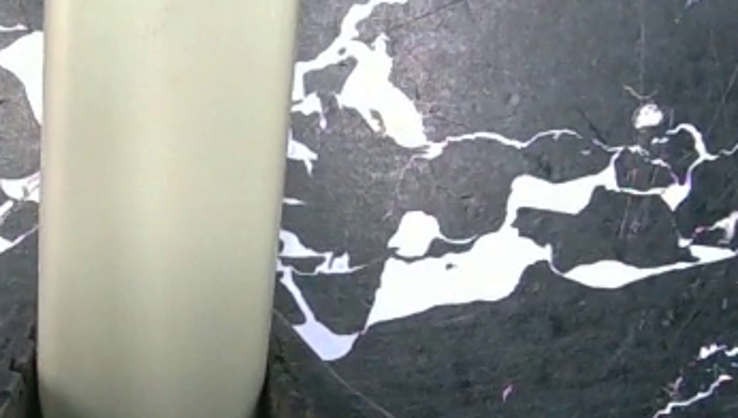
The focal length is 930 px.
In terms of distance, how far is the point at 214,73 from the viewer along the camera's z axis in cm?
9.8

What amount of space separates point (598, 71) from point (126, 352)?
0.313 feet

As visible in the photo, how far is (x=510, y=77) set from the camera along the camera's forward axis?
0.523 ft

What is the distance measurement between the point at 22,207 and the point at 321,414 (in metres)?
0.070

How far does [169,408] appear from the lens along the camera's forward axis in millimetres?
108

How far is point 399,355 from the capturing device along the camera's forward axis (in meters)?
0.158

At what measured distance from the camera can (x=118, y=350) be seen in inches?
4.11

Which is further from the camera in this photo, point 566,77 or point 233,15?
point 566,77

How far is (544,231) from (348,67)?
43mm

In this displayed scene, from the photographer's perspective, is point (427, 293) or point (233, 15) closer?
point (233, 15)

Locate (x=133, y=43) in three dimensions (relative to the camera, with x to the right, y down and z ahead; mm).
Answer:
(-25, -18, 96)

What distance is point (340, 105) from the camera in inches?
6.01

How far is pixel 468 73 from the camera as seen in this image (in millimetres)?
158

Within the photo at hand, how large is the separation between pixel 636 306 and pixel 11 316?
10.3 cm

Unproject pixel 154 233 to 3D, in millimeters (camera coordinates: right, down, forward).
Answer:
(-24, 3, 101)

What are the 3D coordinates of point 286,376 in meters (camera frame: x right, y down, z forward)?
(-0.010, 0.020, 0.110)

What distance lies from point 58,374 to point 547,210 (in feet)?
0.289

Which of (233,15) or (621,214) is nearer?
(233,15)

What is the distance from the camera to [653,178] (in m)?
0.166

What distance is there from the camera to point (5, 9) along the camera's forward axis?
0.455 feet

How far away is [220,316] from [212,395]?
1.0 cm
